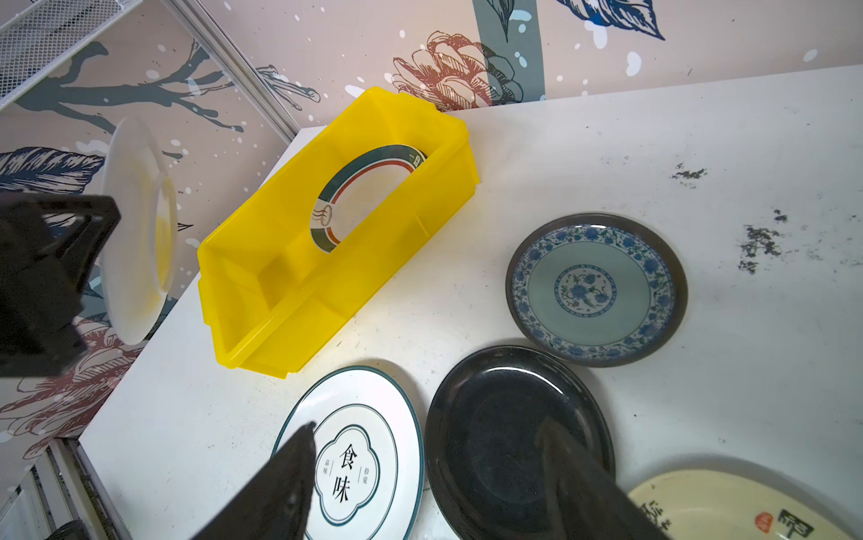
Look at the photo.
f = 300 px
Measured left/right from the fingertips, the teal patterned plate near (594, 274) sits 16.3 cm right.
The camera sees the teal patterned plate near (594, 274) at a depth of 30.2 cm.
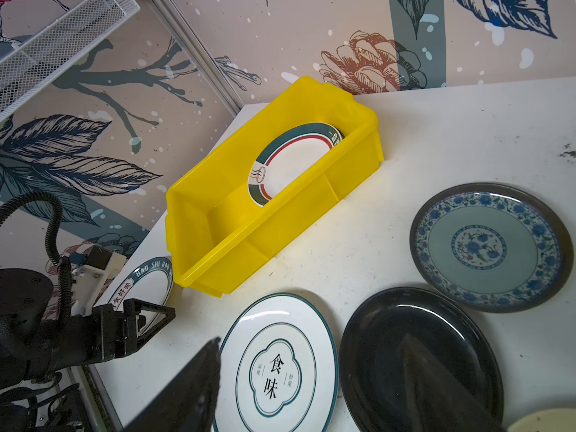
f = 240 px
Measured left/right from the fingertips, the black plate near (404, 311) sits 10.4 cm right.
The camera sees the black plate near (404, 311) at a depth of 27.9 cm.
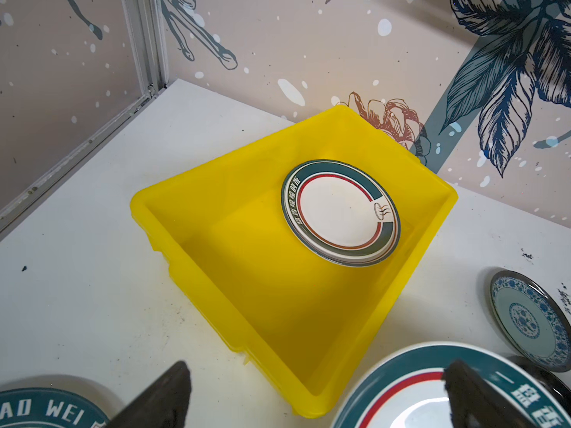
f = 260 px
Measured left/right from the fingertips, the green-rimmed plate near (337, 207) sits 3.4 cm right.
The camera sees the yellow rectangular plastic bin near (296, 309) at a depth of 32.5 cm.
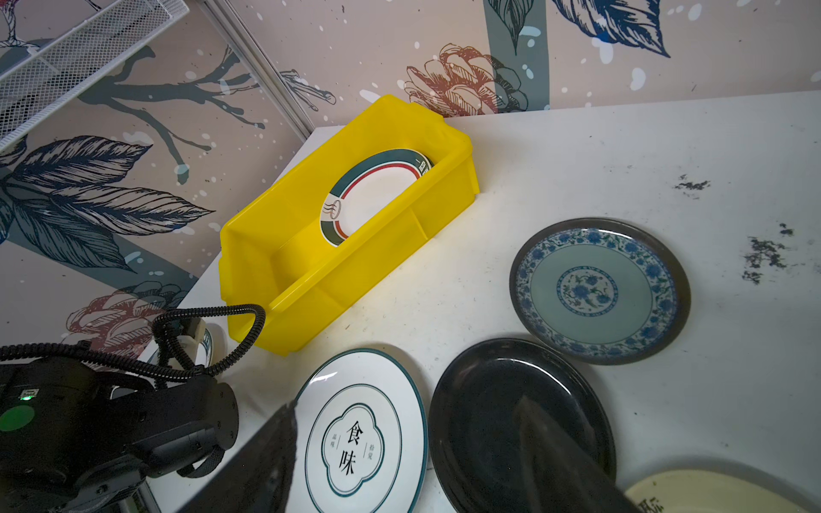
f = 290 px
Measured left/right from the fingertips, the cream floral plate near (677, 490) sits 19.1 cm right.
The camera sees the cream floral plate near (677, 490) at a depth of 20.5 cm.
